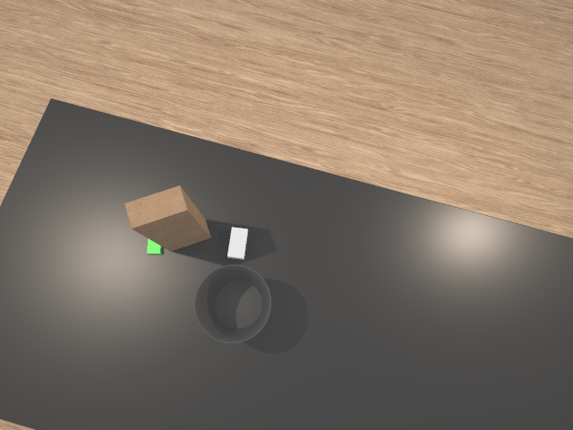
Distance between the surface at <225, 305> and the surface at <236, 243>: 142 mm
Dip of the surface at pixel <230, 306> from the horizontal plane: 0 degrees
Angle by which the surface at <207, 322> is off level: 82 degrees
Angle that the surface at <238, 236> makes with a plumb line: 90 degrees
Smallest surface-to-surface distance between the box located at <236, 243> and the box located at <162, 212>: 47 mm
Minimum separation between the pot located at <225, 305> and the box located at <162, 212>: 92 mm
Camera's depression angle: 76 degrees
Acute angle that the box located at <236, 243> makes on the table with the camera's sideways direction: 83 degrees
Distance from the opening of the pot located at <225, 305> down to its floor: 123 mm
